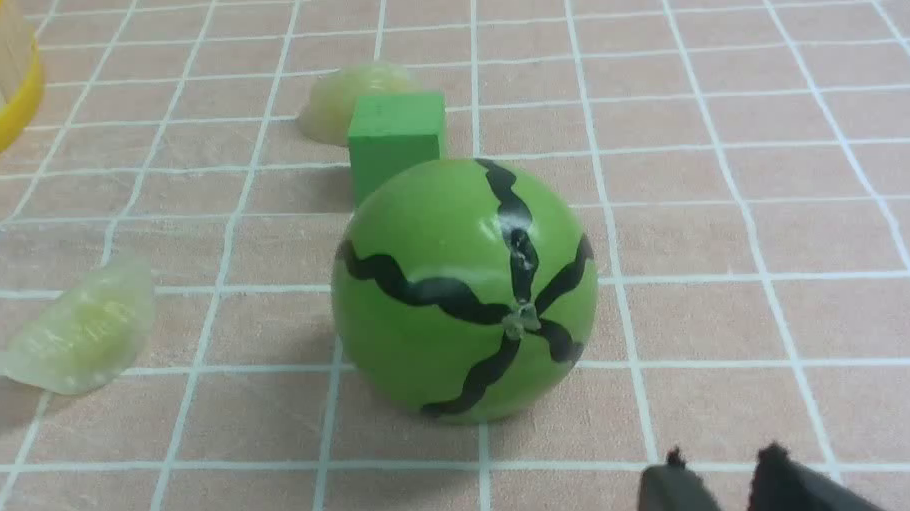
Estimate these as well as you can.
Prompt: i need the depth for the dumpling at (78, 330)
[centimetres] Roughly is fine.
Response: 31 cm.

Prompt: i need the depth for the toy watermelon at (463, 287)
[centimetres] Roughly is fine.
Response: 23 cm.

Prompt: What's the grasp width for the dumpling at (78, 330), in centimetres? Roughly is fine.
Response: 3 cm.

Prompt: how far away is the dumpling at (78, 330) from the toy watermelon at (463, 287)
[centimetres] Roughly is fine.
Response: 14 cm.

